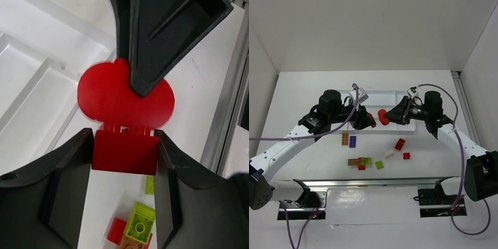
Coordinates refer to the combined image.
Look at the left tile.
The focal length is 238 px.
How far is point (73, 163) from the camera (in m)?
0.096
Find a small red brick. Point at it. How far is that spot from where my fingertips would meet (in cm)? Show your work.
Where the fingertips would meet: at (119, 135), depth ≈ 14.9 cm
Small red brick: at (124, 154), depth ≈ 13.1 cm
Forward = object depth − fingertip depth = 13.1 − 14.9 = -1.8 cm
Right of the fingertips ≈ 0.4 cm
Down from the fingertips ≈ 0.8 cm
Distance = √(forward² + right² + down²) = √((-1.8)² + 0.4² + 0.8²) = 2.0 cm
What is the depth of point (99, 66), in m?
0.148
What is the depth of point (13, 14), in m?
0.428
